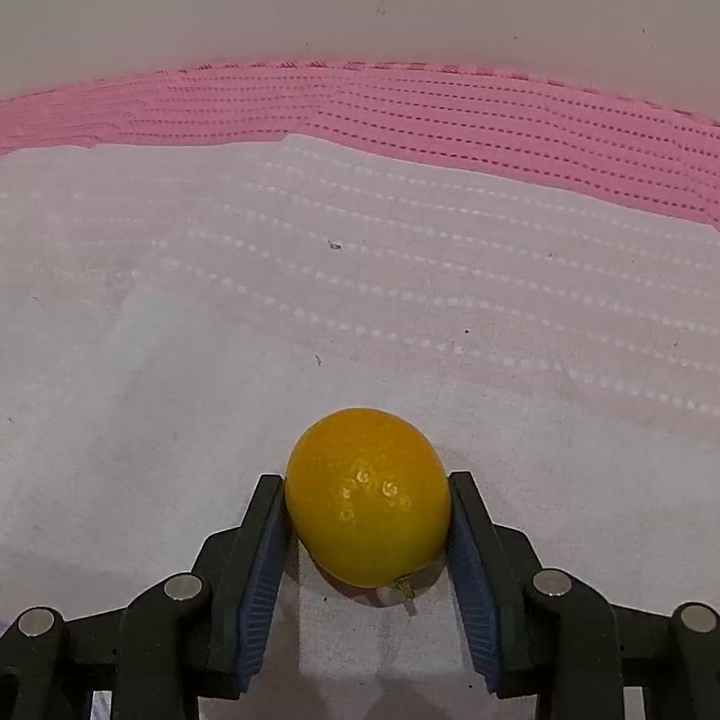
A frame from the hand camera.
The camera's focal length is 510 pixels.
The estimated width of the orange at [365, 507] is 1.3 in.
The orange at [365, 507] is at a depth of 3.6 in.
